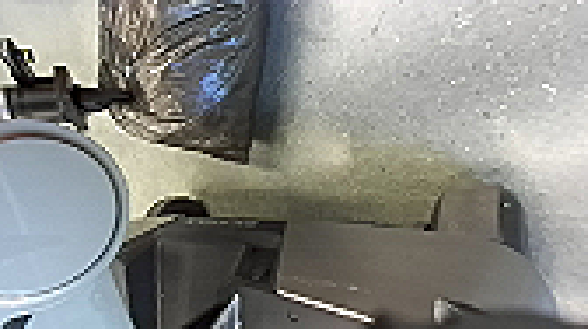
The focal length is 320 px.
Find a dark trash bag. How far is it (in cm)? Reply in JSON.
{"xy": [183, 43], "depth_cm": 41.4}
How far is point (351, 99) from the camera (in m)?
0.452
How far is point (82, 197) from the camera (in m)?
0.235
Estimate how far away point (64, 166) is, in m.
0.233
